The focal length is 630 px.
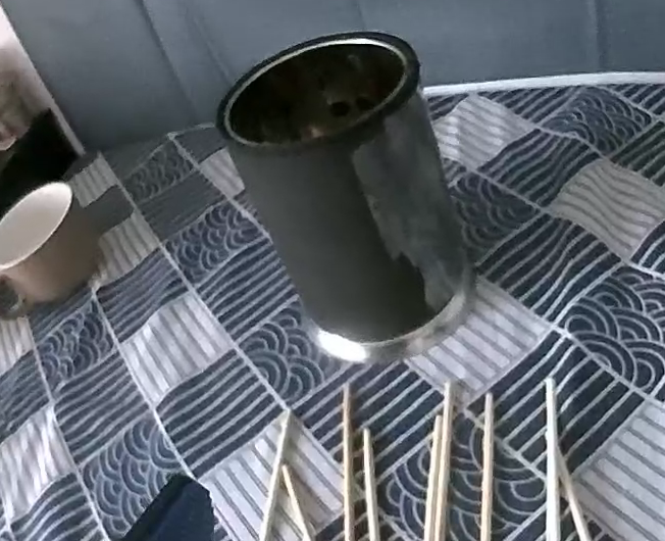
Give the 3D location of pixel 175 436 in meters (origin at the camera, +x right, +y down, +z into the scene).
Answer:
(-0.105, 0.105, 0.393)

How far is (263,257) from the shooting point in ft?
1.584

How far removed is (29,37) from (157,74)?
0.560 ft

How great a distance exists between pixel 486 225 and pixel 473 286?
0.185 ft

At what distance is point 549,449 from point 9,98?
656 mm

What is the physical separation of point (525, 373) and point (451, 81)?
311mm

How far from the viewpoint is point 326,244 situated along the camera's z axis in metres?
0.324

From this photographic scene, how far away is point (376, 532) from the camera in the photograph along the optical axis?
30.7 centimetres

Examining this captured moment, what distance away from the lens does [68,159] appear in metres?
0.717

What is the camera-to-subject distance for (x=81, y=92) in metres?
0.655

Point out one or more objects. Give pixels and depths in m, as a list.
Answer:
- canister (348,218): 0.309 m

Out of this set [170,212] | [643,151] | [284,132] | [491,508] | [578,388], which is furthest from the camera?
[170,212]

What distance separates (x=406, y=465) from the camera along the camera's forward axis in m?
0.333

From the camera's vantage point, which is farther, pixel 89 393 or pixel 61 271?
pixel 61 271

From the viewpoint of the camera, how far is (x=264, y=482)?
1.162 feet

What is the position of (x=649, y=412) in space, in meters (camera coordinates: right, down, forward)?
(0.170, 0.077, 0.302)

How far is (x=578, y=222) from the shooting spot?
39.9cm

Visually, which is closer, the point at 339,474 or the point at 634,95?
the point at 339,474
